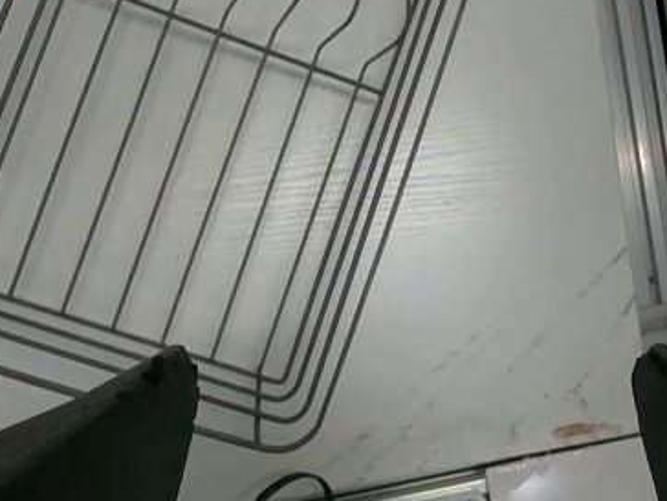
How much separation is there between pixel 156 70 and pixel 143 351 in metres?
0.175

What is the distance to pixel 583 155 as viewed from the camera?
1.584 feet

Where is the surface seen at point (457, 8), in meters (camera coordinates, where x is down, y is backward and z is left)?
(-0.163, -0.479, -0.084)

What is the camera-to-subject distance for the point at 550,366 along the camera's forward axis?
1.569ft

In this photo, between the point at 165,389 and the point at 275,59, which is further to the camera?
the point at 275,59

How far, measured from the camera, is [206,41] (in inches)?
18.41

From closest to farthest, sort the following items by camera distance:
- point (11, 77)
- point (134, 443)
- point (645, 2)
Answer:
point (134, 443), point (11, 77), point (645, 2)

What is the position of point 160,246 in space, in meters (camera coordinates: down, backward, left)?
(-0.002, -0.464, 0.106)

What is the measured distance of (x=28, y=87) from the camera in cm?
46.1

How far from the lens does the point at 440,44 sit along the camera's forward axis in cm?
47.8

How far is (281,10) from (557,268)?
25.1 cm

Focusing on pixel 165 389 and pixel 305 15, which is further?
pixel 305 15

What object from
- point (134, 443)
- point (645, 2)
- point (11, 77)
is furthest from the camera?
point (645, 2)

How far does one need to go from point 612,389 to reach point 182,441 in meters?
0.408

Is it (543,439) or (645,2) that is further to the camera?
(645,2)

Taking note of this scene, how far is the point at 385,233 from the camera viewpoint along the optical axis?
18.62 inches

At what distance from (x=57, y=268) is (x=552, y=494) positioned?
0.350 m

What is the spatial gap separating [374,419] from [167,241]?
0.174 metres

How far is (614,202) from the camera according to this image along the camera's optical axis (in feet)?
1.586

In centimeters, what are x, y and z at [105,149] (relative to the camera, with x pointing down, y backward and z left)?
(-6.2, -46.4, 14.0)

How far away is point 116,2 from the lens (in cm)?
46.3

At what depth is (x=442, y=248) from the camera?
476mm

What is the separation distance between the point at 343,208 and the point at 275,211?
0.142 feet
